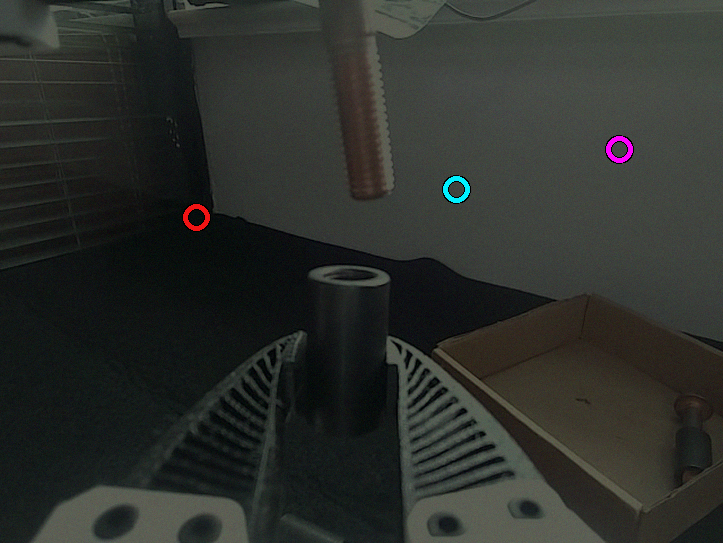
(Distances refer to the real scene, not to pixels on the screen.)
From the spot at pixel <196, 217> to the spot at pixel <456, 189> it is 17.2 inches.
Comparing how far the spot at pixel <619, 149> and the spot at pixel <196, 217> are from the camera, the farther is the spot at pixel <196, 217>.
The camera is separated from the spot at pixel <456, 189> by 21.2 inches.
